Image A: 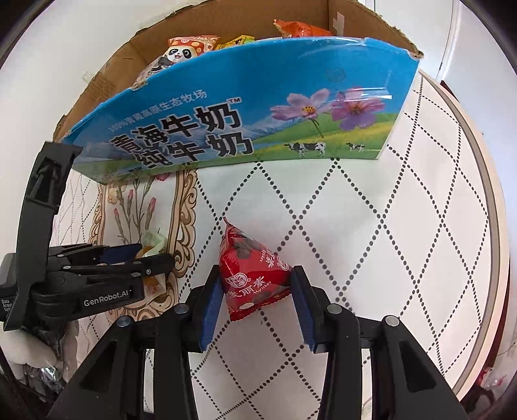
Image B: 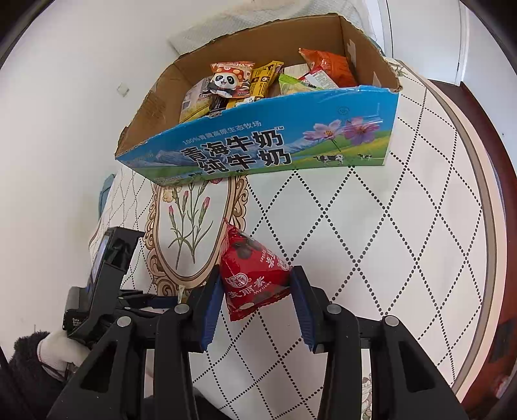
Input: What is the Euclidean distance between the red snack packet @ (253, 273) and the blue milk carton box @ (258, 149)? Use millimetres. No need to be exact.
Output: 141
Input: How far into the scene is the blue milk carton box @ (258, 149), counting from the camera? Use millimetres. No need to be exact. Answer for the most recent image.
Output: 197
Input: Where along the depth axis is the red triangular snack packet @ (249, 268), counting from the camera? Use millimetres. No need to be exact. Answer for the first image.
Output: 102
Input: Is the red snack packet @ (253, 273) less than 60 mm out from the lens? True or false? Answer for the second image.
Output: false
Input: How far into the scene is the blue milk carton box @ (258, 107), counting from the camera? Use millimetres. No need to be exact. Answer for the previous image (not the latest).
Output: 105
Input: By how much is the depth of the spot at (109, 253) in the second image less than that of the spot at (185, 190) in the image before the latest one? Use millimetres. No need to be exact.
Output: 56
